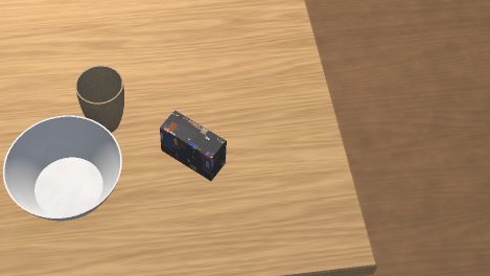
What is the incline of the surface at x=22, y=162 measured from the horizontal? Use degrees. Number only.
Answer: 64
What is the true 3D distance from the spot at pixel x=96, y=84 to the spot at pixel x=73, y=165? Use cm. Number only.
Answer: 11.4
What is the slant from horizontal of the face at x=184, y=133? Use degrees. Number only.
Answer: 1
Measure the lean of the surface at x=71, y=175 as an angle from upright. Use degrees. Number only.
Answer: 90
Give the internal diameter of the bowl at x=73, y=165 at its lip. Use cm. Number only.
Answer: 14.4
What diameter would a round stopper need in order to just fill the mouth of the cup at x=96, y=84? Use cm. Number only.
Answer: 5.9
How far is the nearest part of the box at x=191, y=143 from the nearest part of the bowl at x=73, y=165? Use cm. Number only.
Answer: 5.8
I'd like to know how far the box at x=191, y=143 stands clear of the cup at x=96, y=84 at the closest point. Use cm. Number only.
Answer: 6.1
